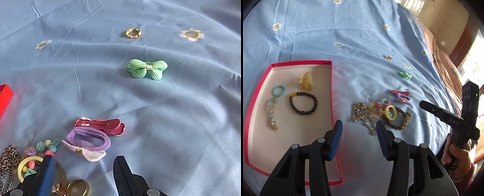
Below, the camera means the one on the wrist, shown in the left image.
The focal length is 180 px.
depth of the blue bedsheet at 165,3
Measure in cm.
It's roughly 38.4 centimetres from the lens.
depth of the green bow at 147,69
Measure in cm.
It's roughly 21.2 centimetres from the lens.
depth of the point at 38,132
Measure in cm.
It's roughly 21.8 centimetres from the lens.
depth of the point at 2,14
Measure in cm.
It's roughly 42.3 centimetres from the lens.
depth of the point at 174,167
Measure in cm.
It's roughly 14.3 centimetres from the lens.
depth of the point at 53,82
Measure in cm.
It's roughly 27.6 centimetres from the lens.
